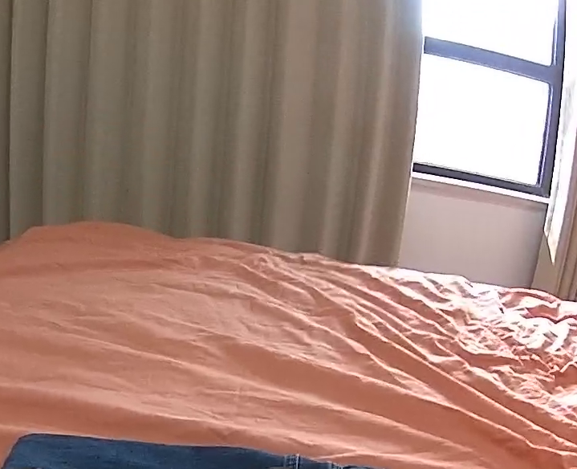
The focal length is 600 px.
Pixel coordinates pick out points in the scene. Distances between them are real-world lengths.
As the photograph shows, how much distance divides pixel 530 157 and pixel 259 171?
106.2 cm

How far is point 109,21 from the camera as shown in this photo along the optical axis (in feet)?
5.57

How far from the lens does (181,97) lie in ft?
5.79

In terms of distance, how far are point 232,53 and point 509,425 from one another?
1.36 meters

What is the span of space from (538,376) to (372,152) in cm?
102.3

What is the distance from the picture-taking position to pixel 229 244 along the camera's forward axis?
1279 millimetres

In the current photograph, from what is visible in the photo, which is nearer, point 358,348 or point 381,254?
point 358,348

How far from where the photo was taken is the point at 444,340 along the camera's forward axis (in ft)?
3.10

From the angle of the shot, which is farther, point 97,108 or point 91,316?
point 97,108

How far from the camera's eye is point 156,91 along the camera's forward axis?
1.74 m

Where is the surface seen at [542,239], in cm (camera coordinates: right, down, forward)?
(90.6, -1.2, 198.0)

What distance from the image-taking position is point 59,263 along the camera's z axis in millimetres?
949

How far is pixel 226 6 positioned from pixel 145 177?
1.925ft

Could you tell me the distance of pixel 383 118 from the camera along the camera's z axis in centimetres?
177.9

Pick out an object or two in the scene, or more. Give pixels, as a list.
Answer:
- window (488, 39)
- orange bedsheet (312, 346)

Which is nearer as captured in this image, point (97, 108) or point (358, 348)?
point (358, 348)

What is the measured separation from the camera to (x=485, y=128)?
2076 mm

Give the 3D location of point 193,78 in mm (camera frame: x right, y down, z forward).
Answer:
(-269, -473, 1733)
